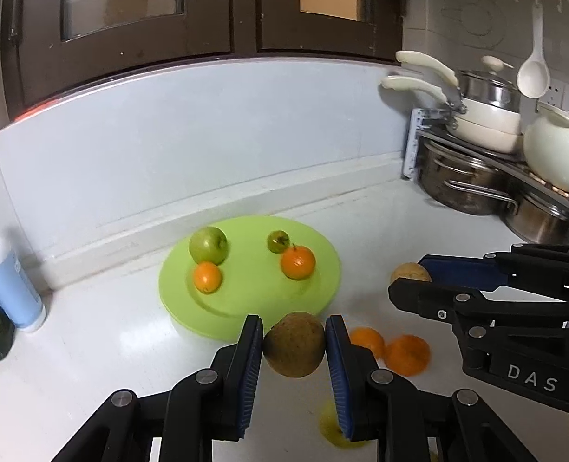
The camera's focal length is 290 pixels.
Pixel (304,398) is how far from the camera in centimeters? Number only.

21.9

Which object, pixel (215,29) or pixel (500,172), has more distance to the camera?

pixel (500,172)

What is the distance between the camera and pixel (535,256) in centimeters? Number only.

12.3

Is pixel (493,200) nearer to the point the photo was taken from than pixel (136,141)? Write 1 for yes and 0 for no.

0

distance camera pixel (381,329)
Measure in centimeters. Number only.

27.9

